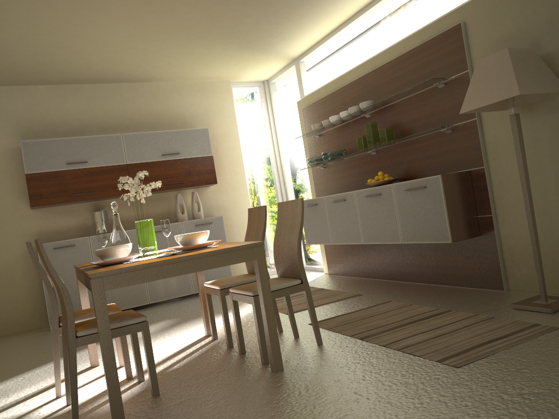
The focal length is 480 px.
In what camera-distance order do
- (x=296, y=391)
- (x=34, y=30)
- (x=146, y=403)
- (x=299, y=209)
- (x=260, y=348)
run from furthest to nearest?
(x=34, y=30) > (x=299, y=209) > (x=260, y=348) > (x=146, y=403) > (x=296, y=391)

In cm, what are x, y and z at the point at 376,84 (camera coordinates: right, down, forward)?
(102, -131, 505)

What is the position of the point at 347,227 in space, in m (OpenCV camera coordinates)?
(0.75, 0.20, 5.31)

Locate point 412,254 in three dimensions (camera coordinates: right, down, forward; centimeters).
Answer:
(136, 46, 493)

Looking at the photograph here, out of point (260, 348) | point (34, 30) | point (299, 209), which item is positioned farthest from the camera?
point (34, 30)

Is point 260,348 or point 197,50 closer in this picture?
point 260,348

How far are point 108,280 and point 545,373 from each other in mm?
2192

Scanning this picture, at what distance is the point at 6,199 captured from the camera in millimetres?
5840

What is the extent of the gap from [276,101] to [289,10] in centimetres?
244

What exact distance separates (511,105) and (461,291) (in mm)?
1694

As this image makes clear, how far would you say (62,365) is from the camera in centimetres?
390

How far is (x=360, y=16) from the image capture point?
536 centimetres

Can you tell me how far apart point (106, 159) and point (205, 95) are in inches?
70.7

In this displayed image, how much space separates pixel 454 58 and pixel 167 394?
11.3ft

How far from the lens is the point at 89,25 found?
4640mm

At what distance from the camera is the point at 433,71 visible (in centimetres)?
434

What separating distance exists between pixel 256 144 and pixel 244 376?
497cm

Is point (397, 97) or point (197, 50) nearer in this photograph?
point (397, 97)

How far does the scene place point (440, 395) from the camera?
87.6 inches

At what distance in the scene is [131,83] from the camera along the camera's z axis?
21.6 feet

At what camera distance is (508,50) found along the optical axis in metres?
3.21

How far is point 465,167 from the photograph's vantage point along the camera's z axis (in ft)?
13.7

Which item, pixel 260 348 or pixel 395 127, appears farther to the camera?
pixel 395 127
